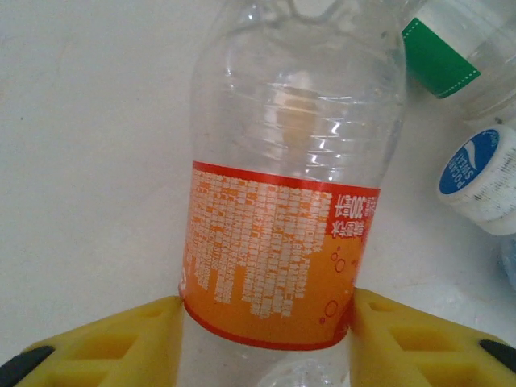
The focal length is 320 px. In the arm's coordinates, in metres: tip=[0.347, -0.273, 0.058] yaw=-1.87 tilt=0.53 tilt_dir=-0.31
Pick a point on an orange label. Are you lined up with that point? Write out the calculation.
Orange label: pixel (282, 243)
Going straight down, the gripper lands at: (263, 311)
Offset right in the image ≈ 0.005 m
Offset up in the image ≈ 0.021 m
Image right, in the arm's axes = (cos(yaw), sin(yaw)) = (cos(-1.87), sin(-1.87)) = (-0.295, -0.956)
Image up, in the arm's axes = (-sin(yaw), cos(yaw)) = (0.956, -0.295)
Move = offset right × image right + offset up × image up = 0.005 × (-0.295, -0.956) + 0.021 × (0.956, -0.295) = (0.019, -0.011) m
New position = tip + move = (0.347, -0.273) + (0.019, -0.011) = (0.366, -0.284) m
Length of the move = √(0.019² + (-0.011)²) = 0.022 m
Lined up (within 0.02 m)? 0.022 ≥ 0.02, so no
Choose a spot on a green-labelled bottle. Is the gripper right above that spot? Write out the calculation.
Green-labelled bottle: pixel (439, 56)
Going straight down, the gripper lands at: (263, 311)
Offset right in the image ≈ 0.064 m
Offset up in the image ≈ 0.082 m
Image right, in the arm's axes = (cos(yaw), sin(yaw)) = (cos(-1.87), sin(-1.87)) = (-0.295, -0.956)
Image up, in the arm's axes = (-sin(yaw), cos(yaw)) = (0.956, -0.295)
Move = offset right × image right + offset up × image up = 0.064 × (-0.295, -0.956) + 0.082 × (0.956, -0.295) = (0.060, -0.085) m
New position = tip + move = (0.347, -0.273) + (0.060, -0.085) = (0.407, -0.358) m
Length of the move = √(0.060² + (-0.085)²) = 0.104 m
Lined up (within 0.02 m)? 0.104 ≥ 0.02, so no
